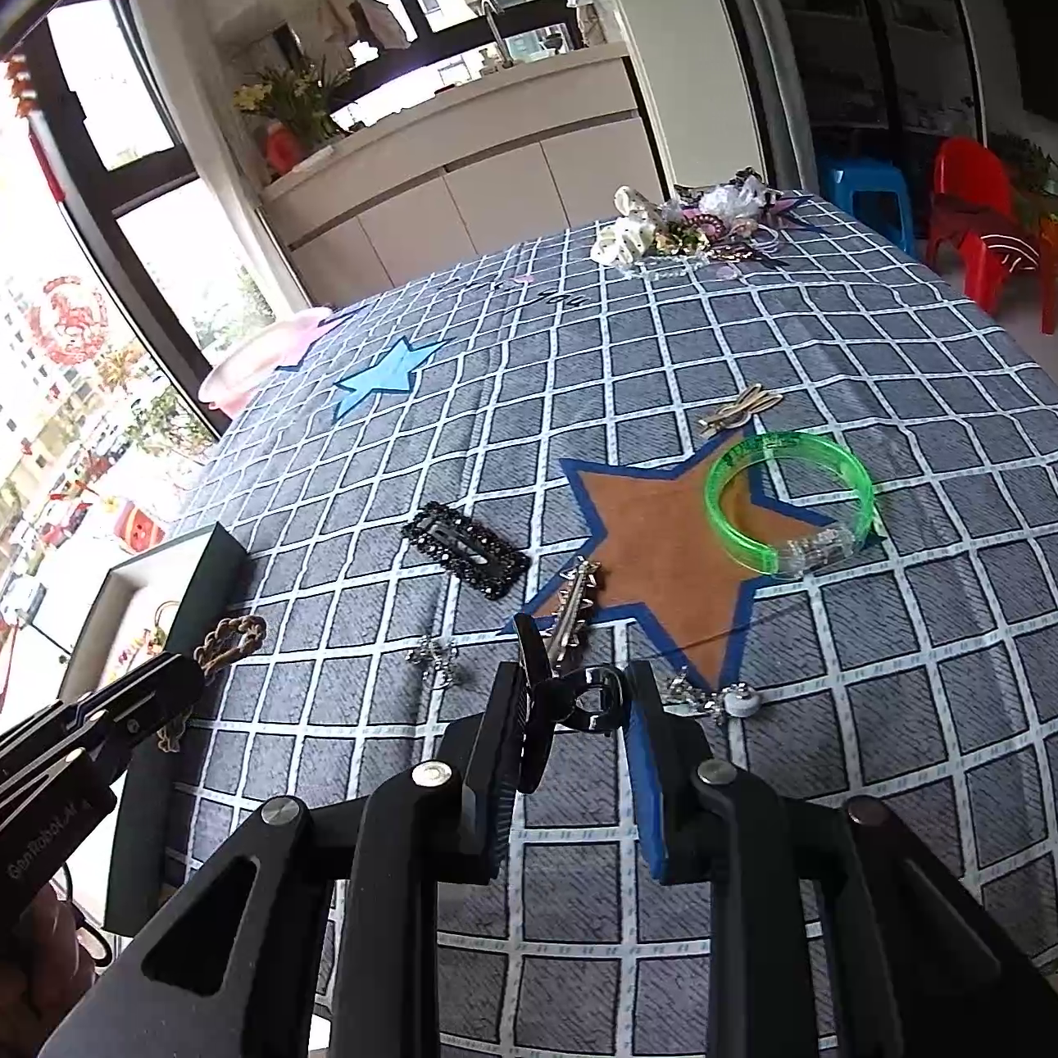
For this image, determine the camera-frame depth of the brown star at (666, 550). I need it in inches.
Estimated at 8.5 in.

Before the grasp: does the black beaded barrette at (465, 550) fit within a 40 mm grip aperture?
yes

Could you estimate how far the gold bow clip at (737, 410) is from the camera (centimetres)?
Looks like 25.2 cm.

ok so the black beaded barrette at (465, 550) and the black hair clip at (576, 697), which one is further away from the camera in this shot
The black beaded barrette sits farther back.

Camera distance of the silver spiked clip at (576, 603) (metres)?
That's 0.205 m.

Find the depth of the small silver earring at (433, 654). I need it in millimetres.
Roughly 215 mm.

